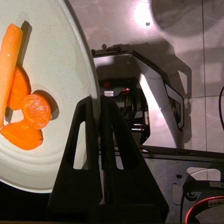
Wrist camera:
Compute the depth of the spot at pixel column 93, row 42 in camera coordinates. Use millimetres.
About 1101 mm.
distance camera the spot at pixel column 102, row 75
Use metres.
About 0.902 m from the camera.
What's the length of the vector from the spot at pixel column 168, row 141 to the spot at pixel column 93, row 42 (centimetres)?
roughly 61.8 cm
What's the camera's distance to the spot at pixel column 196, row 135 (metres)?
Around 1.210 m.
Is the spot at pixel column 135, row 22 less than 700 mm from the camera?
no
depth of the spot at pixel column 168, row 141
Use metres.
Around 0.944 m.
